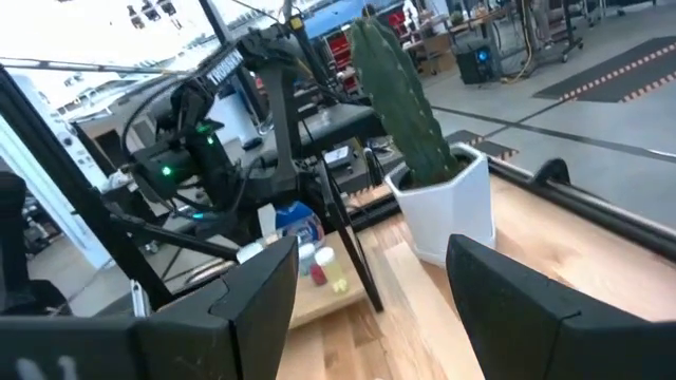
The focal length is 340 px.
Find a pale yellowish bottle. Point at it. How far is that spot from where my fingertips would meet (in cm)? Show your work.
Where the fingertips would meet: at (373, 250), depth: about 10.9 cm
Pale yellowish bottle: at (324, 257), depth: about 45.1 cm
Forward = object depth - fingertip depth = 45.1 - 10.9 = 34.2 cm
Right of the fingertips: about -3.2 cm
Down from the fingertips: about 6.7 cm
Total distance = sqrt(forward^2 + right^2 + down^2) = sqrt(34.2^2 + (-3.2)^2 + 6.7^2) = 35.0 cm
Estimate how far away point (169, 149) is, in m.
0.475
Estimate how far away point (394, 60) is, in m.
0.402
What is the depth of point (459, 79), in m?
5.769
